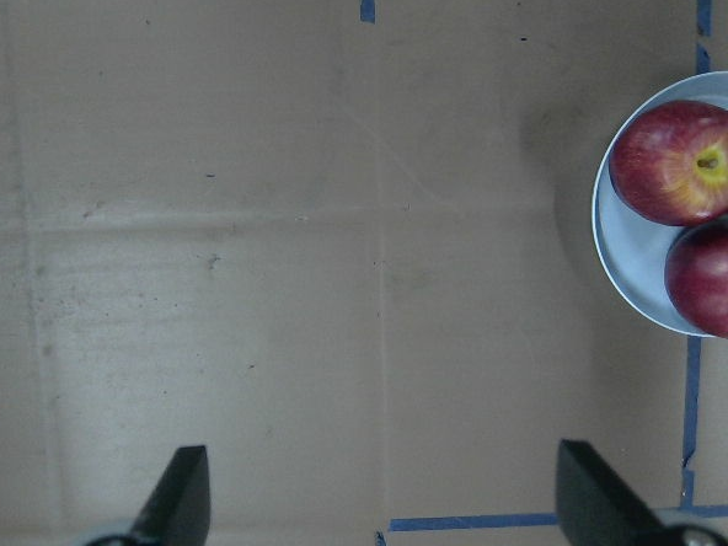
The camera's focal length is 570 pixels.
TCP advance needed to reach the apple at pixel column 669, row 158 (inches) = 7.5
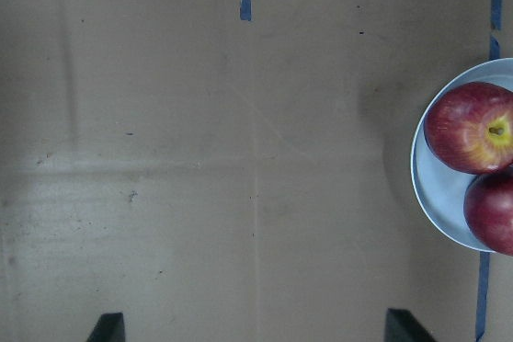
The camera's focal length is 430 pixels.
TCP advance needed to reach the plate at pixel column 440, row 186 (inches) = 10.2
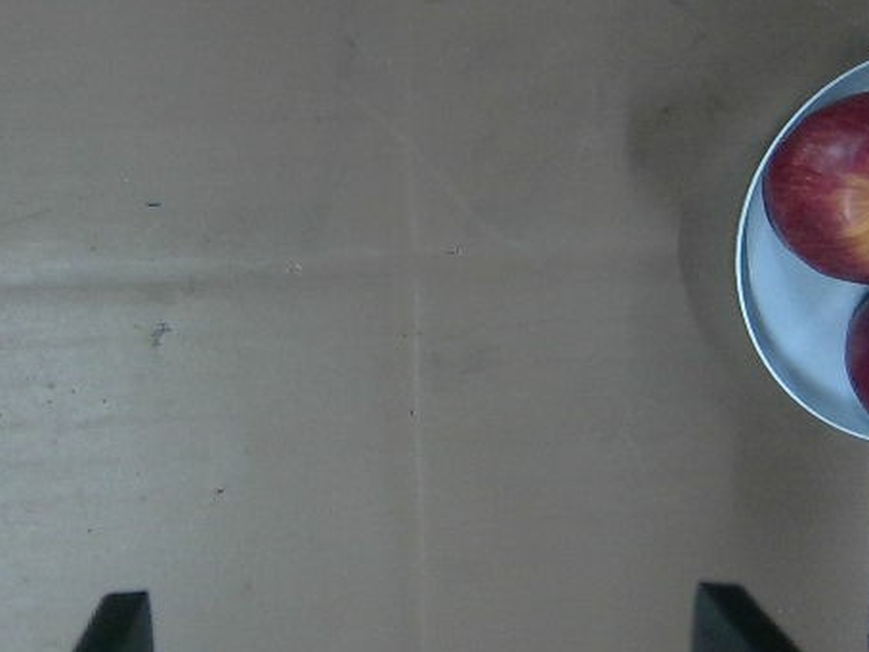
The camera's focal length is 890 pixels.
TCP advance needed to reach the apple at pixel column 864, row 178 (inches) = 7.7
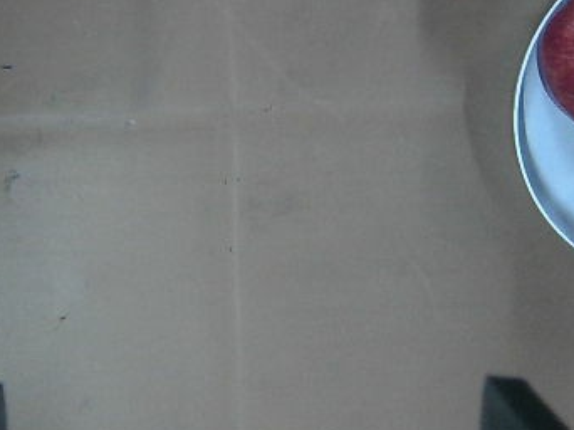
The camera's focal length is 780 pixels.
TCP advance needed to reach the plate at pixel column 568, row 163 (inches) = 10.4
